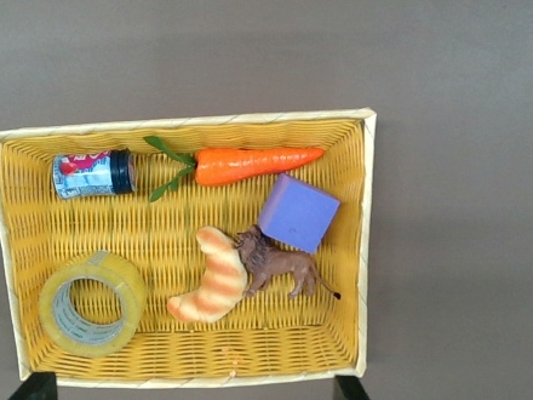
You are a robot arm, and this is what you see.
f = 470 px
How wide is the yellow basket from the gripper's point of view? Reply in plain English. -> About 38.0 centimeters.
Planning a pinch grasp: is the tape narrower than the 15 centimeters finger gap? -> Yes
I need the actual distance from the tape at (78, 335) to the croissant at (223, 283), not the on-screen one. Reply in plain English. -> The distance is about 17.6 centimeters.
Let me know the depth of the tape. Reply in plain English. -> 53.1 centimeters.
